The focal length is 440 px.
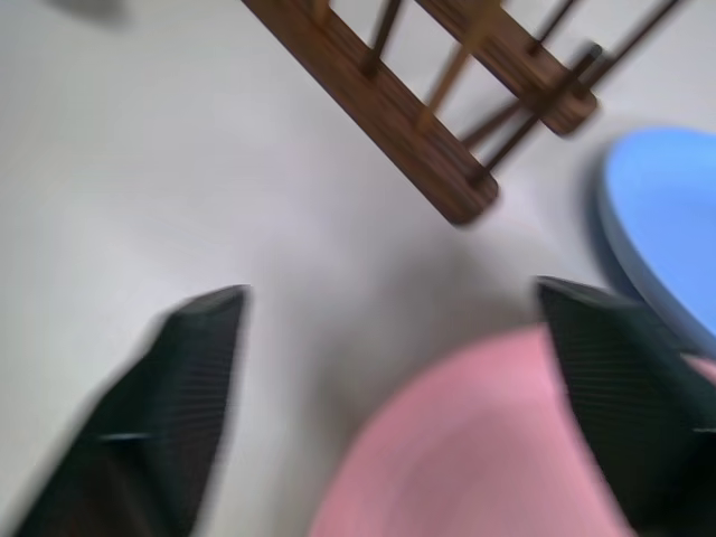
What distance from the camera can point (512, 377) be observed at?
164 millimetres

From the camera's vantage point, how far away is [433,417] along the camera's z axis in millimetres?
155

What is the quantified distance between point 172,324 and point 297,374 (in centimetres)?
11.1

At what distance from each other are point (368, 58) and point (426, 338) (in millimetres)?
145

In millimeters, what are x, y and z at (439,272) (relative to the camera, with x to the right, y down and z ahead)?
(42, 2, 213)

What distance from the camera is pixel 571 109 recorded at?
256 millimetres

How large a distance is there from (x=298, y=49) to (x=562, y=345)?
0.215 meters

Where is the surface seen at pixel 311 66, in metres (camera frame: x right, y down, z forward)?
(-0.022, -0.108, 0.236)

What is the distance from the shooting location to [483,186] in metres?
0.221

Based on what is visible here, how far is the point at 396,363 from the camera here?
189 millimetres

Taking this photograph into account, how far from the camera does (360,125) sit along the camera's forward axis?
0.761ft

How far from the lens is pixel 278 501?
157 mm

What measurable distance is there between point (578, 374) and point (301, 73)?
215mm

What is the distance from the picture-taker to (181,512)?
2.58 inches

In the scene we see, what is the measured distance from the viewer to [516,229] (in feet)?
0.745

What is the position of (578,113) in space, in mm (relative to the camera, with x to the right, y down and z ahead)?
(133, -90, 256)

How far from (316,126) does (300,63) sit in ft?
0.128

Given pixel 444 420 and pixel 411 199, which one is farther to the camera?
pixel 411 199

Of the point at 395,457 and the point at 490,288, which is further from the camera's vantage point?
the point at 490,288

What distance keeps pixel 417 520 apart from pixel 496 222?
145mm
